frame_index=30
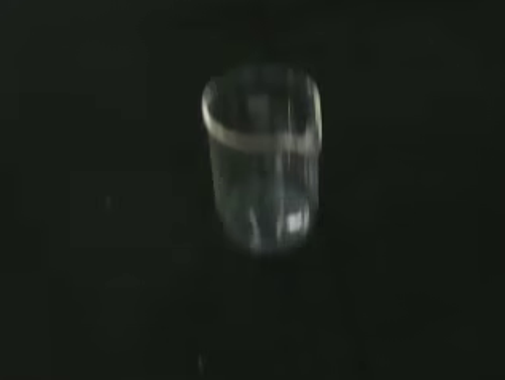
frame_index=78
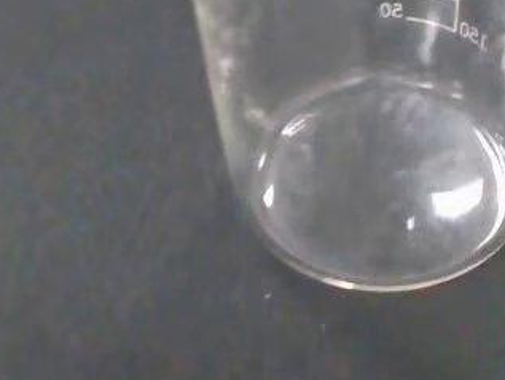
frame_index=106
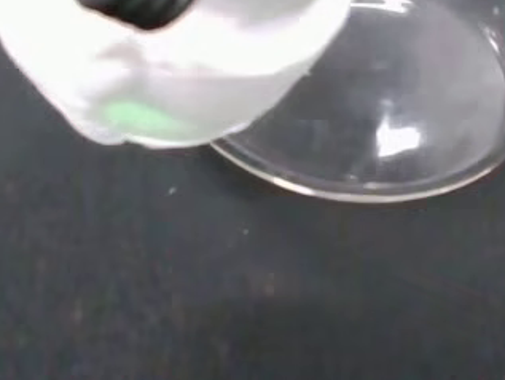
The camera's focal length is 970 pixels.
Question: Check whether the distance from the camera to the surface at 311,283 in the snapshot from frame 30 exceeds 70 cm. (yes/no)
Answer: No

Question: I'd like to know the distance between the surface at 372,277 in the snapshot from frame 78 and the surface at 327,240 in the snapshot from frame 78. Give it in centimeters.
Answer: 1.2 cm

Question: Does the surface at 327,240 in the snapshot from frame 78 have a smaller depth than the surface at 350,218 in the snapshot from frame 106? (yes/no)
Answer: No

